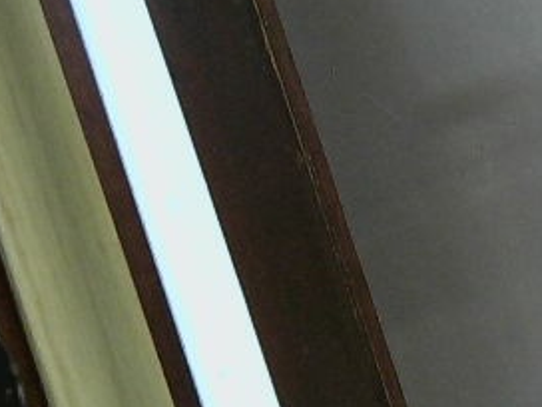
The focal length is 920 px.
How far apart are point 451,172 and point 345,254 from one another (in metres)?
0.048

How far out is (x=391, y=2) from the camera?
0.311m

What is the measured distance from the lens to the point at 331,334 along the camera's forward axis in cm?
30.6

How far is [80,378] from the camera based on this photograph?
0.592 ft

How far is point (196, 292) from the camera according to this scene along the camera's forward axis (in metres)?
0.165

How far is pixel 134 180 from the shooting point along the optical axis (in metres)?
0.170

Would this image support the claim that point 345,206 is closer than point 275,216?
No

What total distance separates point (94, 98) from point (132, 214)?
0.027m

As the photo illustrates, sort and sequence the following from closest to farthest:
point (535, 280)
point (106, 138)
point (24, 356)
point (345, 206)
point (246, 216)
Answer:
point (24, 356) < point (106, 138) < point (246, 216) < point (535, 280) < point (345, 206)

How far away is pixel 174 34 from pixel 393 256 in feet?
0.370

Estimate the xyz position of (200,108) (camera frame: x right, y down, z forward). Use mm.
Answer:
(-21, -28, 276)

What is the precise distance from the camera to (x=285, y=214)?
302 millimetres

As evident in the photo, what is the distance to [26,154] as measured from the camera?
0.609ft

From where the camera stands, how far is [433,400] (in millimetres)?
328

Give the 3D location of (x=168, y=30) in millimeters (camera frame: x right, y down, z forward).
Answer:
(-30, -50, 271)

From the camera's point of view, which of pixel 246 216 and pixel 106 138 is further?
pixel 246 216

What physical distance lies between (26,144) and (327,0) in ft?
0.536

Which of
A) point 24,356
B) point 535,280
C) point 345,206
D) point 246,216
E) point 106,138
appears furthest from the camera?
point 345,206

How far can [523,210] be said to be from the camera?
0.984ft

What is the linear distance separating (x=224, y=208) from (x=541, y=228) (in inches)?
4.16

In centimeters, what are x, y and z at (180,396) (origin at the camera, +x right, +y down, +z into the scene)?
(-1.9, 4.1, 20.4)

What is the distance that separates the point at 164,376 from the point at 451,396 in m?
0.153
